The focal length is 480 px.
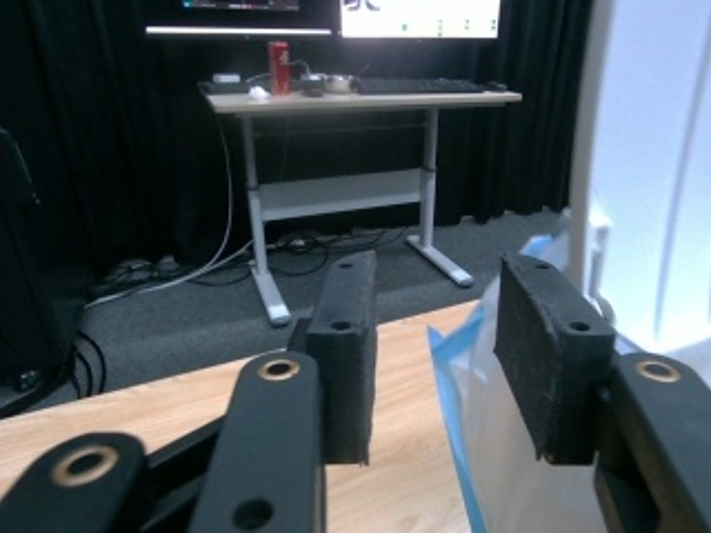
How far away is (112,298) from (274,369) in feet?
6.358

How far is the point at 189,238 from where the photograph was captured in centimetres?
199.0

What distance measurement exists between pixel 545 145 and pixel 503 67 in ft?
1.756

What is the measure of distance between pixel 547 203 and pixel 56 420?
257.2cm

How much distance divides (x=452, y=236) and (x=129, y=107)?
1.442 m

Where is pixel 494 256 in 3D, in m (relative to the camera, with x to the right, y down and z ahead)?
(0.623, -0.044, 2.116)

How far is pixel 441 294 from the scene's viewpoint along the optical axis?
1.821m

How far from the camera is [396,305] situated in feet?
5.769

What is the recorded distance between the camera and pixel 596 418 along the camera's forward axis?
72 mm

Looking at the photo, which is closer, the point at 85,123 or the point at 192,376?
the point at 192,376

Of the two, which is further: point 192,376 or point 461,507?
point 192,376

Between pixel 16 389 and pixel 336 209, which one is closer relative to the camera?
pixel 16 389

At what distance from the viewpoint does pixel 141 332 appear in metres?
1.625

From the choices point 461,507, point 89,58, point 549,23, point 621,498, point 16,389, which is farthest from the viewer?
point 549,23

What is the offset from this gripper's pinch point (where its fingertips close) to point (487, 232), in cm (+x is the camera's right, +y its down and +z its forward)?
(64.5, -17.9, 225.9)

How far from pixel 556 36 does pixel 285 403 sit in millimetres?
2538

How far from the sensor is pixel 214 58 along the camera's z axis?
1721 millimetres

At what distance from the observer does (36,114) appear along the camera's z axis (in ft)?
4.882

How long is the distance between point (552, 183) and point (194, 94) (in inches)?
71.64

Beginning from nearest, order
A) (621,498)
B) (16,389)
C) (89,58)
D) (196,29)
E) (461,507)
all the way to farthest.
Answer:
(621,498)
(461,507)
(16,389)
(196,29)
(89,58)

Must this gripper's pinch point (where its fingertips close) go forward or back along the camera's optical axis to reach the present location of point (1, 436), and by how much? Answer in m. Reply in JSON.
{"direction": "forward", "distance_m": 0.308}

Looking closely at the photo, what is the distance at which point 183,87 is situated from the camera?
176.1 centimetres

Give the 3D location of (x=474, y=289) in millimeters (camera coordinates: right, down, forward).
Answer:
(466, 91, 1854)

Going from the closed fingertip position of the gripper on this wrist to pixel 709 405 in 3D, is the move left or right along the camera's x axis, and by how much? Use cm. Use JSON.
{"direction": "right", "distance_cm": 2.7}

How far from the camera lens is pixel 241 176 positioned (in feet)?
6.273

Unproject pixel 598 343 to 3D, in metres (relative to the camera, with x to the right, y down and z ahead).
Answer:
(0.037, 0.012, 0.071)

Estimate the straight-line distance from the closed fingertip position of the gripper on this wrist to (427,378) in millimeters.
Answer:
382
